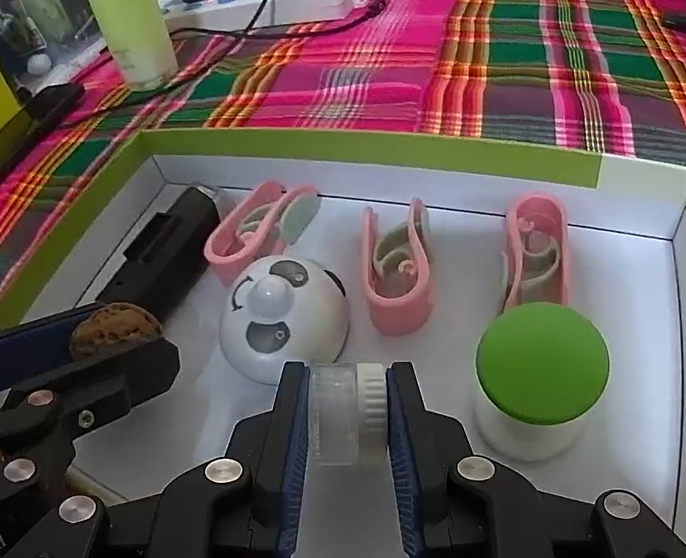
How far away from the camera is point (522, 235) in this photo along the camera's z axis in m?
0.148

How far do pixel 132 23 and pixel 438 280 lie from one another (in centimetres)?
29.1

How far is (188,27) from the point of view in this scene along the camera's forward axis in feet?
1.244

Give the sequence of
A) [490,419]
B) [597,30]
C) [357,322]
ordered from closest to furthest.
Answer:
[490,419] < [357,322] < [597,30]

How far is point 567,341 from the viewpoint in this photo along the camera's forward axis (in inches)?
4.26

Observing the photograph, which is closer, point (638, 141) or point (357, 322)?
point (357, 322)

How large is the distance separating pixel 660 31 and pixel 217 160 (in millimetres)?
316

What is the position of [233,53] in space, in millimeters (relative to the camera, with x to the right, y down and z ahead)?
(-84, -172, 335)

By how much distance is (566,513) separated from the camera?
2.72 inches

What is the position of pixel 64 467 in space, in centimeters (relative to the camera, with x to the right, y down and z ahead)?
(-6.1, 4.3, 8.8)

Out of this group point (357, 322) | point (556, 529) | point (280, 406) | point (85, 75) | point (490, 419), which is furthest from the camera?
point (85, 75)

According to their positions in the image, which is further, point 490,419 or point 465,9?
point 465,9

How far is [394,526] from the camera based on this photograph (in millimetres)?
118

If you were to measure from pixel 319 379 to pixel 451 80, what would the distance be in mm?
200

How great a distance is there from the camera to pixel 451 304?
158mm

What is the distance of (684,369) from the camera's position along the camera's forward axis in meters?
0.121

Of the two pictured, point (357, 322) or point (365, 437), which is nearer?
point (365, 437)

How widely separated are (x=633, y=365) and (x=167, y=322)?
0.165m

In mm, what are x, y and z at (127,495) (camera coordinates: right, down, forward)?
(-70, 71, 135)

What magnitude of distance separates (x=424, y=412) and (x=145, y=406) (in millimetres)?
106

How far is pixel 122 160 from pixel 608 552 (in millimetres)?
228

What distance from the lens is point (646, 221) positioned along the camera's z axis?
14.9cm

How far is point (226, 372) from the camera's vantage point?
159 millimetres
